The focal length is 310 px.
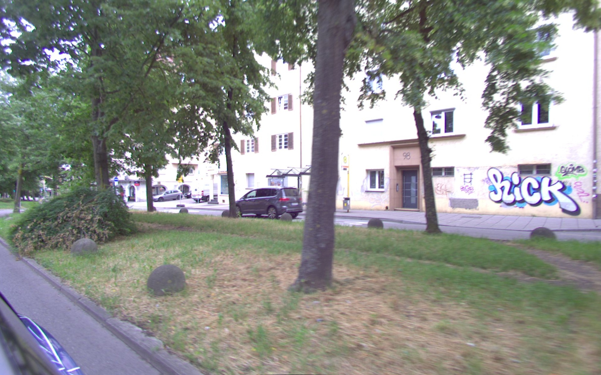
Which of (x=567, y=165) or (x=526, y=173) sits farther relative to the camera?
(x=526, y=173)

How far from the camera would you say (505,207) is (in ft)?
49.3

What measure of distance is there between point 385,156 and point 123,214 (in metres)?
14.7

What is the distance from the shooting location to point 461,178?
1636 cm

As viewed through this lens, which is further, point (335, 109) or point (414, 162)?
point (414, 162)

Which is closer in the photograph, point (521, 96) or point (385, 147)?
point (521, 96)

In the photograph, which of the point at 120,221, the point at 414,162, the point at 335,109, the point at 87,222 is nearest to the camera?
the point at 335,109

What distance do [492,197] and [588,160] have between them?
3.84m

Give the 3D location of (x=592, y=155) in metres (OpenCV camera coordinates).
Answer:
(12.34, -1.24, 12.98)

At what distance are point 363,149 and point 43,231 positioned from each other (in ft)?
54.3

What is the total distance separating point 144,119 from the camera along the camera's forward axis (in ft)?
30.4

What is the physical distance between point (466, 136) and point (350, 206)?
708 cm

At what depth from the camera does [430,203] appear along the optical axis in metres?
7.77

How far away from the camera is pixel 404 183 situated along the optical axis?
62.4 feet

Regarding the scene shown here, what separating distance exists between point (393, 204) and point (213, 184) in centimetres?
1951

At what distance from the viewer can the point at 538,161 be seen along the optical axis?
14171 millimetres

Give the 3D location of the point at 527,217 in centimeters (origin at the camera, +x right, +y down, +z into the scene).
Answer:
(1026, 135, 1384)

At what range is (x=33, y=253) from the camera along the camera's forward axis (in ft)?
23.3

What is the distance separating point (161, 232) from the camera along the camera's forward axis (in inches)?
354

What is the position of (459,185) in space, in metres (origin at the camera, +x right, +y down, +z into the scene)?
(8.55, -0.06, 16.35)

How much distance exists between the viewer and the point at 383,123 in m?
19.0

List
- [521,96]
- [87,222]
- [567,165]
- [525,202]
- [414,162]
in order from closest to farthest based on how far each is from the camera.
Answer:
1. [521,96]
2. [87,222]
3. [567,165]
4. [525,202]
5. [414,162]

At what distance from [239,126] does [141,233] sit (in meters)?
5.78
